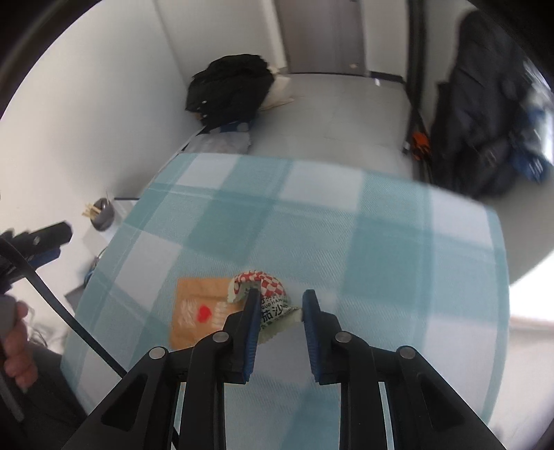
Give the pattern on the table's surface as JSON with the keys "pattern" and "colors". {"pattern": "large checks", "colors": ["light blue-green", "white"]}
How far into the scene is the tabletop at (x=381, y=249), counting from the camera? 154 millimetres
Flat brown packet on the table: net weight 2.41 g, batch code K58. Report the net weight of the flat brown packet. 2.41 g
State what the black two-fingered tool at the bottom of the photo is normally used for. gripping and picking up objects
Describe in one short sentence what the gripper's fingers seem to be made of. They seem to be made of hard black plastic.
Between the tabletop at (x=381, y=249) and the point at (x=291, y=135), how far is it? 1033 millimetres
Tell me the distance from the viewpoint to the point at (x=188, y=308). 152 millimetres
what depth is the orange-brown flat sachet at (x=194, y=312) at 150 millimetres
